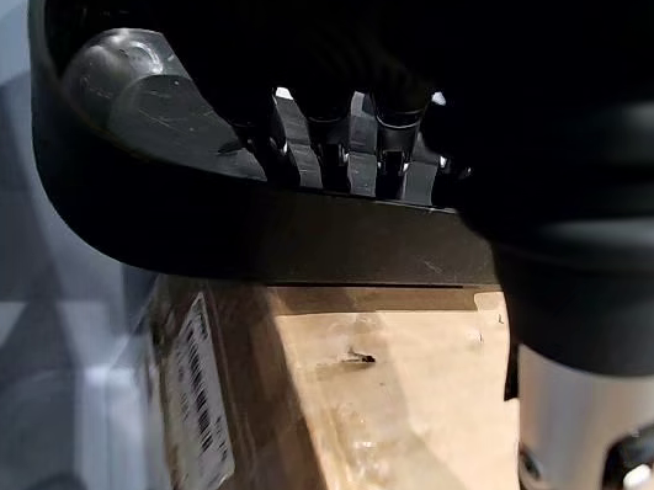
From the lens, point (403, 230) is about 12 cm away.
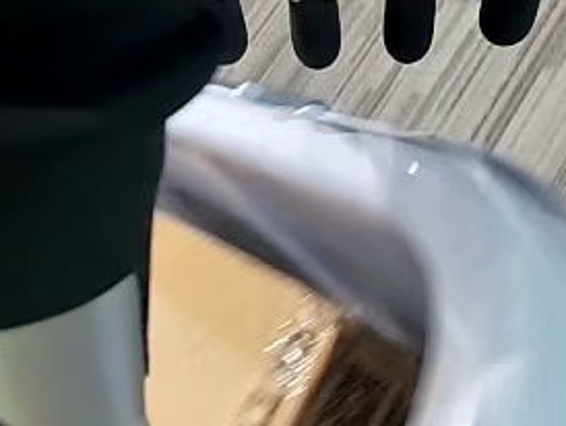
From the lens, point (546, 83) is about 69 cm away.
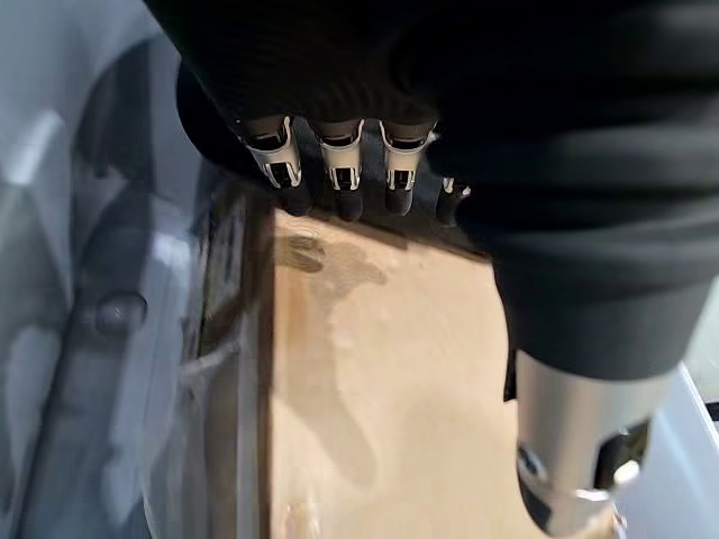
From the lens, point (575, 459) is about 7 cm away.
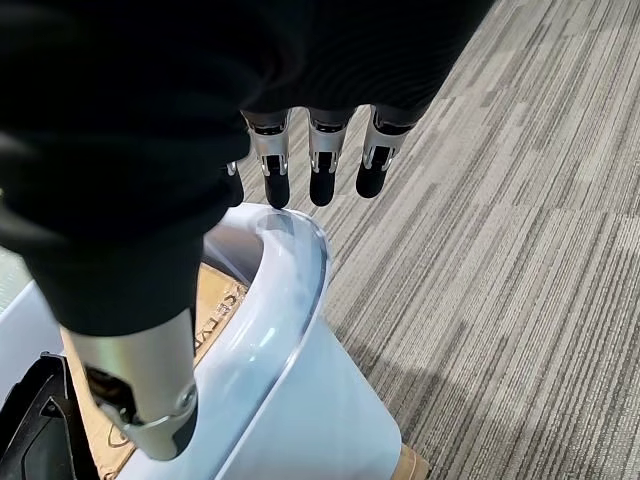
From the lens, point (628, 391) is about 38 cm away.
